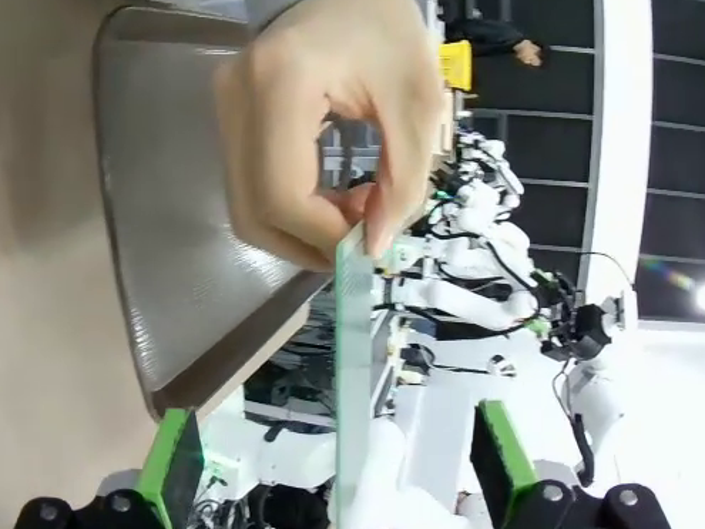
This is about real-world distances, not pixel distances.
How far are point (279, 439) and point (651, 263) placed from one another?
17.621 feet

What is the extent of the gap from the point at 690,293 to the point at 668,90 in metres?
2.25

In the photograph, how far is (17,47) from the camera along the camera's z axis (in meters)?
0.35

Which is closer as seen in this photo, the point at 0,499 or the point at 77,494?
the point at 0,499

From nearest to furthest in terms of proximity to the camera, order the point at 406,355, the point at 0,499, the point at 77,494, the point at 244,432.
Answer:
the point at 0,499
the point at 77,494
the point at 244,432
the point at 406,355

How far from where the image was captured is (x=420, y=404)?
2.39 meters

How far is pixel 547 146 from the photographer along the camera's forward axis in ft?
17.15

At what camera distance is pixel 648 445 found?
3478 mm

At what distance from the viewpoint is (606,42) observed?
15.104 feet

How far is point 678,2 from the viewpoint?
4.15 metres

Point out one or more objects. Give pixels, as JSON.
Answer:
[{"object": "board", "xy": [351, 379]}]

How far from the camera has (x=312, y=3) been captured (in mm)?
203

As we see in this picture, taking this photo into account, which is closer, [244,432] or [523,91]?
[244,432]

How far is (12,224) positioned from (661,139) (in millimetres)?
5765

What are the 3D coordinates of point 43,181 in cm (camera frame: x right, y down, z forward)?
(-28.5, -7.5, 41.0)

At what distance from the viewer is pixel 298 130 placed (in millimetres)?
209

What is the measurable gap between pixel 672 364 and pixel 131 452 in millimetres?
5310

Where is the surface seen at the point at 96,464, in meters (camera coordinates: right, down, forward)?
(-0.289, 0.228, 0.503)
